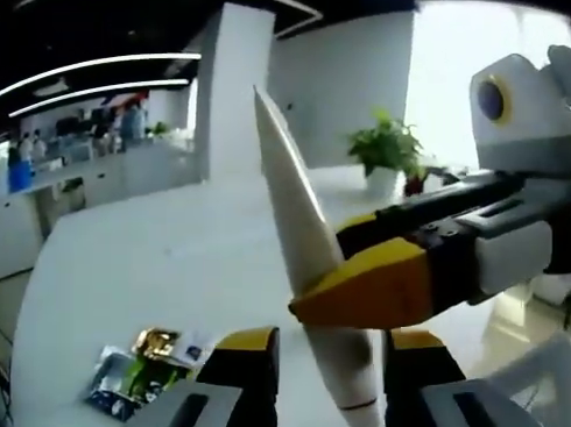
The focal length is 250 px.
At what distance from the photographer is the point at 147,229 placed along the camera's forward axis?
0.649 m

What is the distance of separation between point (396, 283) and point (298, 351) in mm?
287

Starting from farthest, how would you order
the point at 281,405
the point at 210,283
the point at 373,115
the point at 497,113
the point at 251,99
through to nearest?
the point at 251,99
the point at 373,115
the point at 210,283
the point at 281,405
the point at 497,113

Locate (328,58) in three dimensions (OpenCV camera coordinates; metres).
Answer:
(0.441, -1.866, 2.516)

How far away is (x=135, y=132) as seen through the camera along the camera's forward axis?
3.296 meters

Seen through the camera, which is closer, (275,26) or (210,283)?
(210,283)

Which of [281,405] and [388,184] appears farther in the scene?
[388,184]

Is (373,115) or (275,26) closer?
(373,115)

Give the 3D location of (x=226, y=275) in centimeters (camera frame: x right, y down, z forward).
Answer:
(-11.9, 12.0, 47.1)

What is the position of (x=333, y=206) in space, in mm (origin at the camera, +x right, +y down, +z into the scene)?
(169, -25, 854)

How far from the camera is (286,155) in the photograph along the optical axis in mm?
87

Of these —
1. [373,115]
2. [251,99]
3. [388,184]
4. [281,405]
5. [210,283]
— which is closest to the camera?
[281,405]

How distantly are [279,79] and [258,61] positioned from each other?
0.671 metres

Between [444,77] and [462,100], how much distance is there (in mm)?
278

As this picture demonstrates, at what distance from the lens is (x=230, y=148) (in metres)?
2.758

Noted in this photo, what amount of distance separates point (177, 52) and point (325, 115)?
327.3 cm

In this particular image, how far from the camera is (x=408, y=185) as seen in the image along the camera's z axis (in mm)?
994

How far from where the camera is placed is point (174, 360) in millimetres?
269

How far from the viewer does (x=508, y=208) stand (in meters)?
0.067

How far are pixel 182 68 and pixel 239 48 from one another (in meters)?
2.841

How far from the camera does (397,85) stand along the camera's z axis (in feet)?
6.659

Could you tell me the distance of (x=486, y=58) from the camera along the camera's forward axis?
127.6 centimetres

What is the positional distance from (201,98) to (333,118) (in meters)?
1.571
